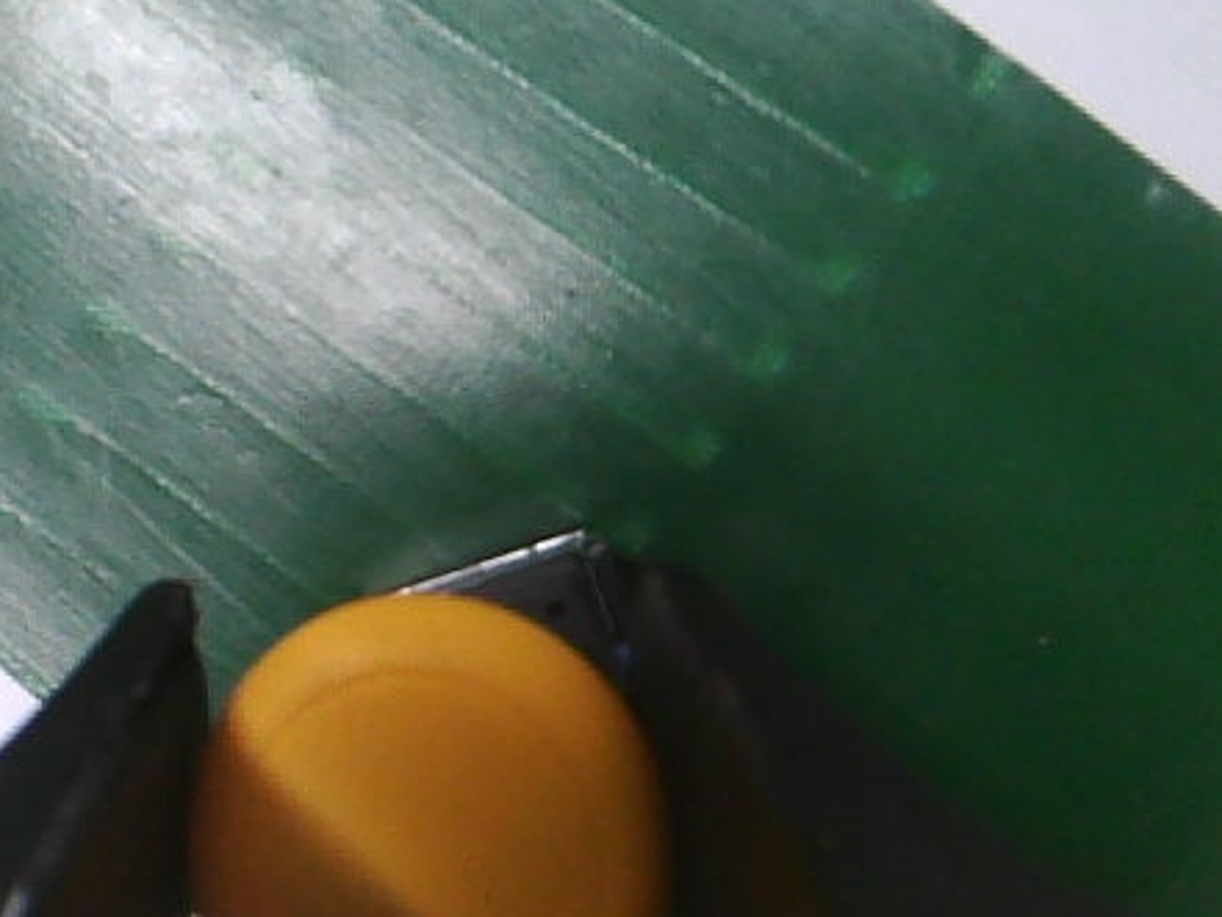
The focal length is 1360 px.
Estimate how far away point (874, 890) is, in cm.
6.9
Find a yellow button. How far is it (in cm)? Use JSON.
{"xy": [433, 815], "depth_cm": 9.5}
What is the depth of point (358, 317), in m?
0.18
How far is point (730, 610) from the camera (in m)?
0.10
